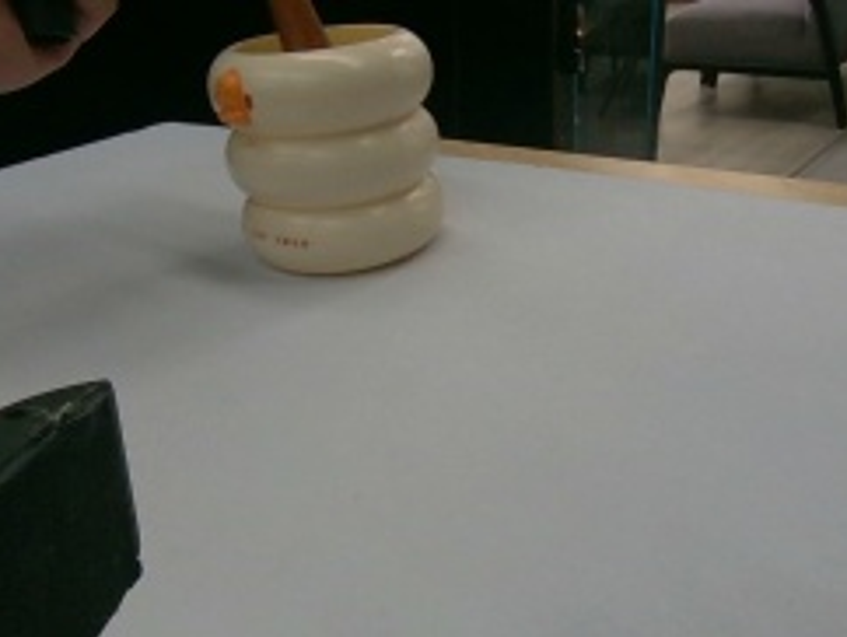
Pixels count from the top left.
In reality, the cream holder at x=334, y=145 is 98 millimeters wide.
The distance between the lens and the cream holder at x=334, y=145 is 335 millimeters.
